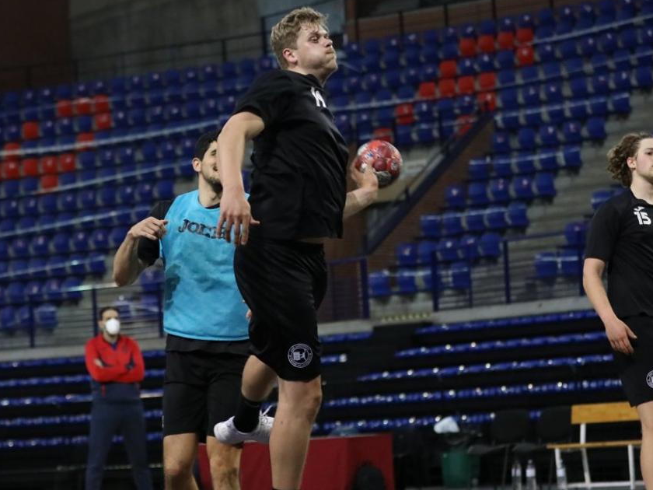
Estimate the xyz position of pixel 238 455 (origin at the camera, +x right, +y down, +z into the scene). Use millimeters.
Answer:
(-397, 947, 6539)

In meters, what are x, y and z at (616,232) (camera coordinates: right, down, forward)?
(1.40, -0.06, 6.99)

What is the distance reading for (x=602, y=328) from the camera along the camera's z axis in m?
18.1

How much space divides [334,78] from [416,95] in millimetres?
2117

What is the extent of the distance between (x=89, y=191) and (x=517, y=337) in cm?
1186

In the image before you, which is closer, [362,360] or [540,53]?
[362,360]

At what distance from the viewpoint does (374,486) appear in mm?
16702

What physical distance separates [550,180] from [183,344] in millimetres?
16581

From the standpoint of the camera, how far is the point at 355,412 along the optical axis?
62.9 feet

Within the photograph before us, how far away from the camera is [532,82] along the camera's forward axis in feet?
82.7

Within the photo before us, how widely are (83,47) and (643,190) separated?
28687 millimetres

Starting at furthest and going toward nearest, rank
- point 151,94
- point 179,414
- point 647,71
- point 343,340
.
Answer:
point 151,94
point 647,71
point 343,340
point 179,414

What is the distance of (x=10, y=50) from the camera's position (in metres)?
33.6

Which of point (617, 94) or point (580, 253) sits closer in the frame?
point (580, 253)

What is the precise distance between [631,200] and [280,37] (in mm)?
2249

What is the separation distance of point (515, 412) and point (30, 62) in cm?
2068

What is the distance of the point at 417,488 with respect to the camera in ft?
57.0

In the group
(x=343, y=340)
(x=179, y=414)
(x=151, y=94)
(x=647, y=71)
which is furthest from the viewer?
(x=151, y=94)

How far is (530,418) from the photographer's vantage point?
17.0 m

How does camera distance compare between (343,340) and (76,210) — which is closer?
(343,340)

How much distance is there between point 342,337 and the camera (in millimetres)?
20639

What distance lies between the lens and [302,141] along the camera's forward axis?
18.1 ft

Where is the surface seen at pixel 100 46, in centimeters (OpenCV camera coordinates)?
(-528, -465, 3419)
